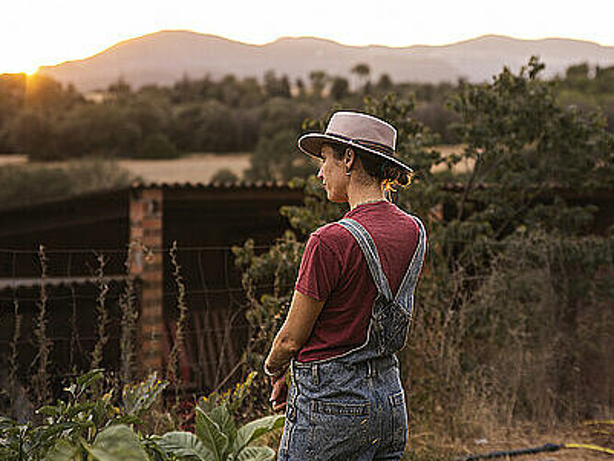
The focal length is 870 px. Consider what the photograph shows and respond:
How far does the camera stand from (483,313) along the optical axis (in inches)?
275

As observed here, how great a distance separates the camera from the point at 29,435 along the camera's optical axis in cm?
334

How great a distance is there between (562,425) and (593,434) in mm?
317

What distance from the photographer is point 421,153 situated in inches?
318

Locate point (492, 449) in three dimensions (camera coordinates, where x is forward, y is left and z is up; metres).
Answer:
(6.26, -1.35, -1.59)

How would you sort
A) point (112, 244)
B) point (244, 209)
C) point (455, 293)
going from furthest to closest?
1. point (112, 244)
2. point (244, 209)
3. point (455, 293)

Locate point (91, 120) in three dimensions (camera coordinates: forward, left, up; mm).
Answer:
(58718, 14415, 7386)

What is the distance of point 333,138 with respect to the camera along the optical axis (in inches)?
106

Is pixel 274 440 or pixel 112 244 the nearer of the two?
pixel 274 440

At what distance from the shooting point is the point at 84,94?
64.0 metres

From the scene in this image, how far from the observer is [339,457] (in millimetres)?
2567

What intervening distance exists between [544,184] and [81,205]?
6.07 m

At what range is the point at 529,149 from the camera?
9.55 m

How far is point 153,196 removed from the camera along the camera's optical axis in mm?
9086

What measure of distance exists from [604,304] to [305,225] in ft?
9.20

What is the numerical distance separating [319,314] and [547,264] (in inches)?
204

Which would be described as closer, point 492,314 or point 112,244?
point 492,314

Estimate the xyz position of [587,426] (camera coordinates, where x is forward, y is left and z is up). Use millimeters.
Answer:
(7075, -2319, -1624)

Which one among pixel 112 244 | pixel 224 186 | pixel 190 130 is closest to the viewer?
pixel 224 186

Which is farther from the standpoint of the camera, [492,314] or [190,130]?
[190,130]

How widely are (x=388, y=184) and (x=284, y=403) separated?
2.58ft

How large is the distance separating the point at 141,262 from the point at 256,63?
2787 inches

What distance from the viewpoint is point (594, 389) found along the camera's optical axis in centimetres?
758
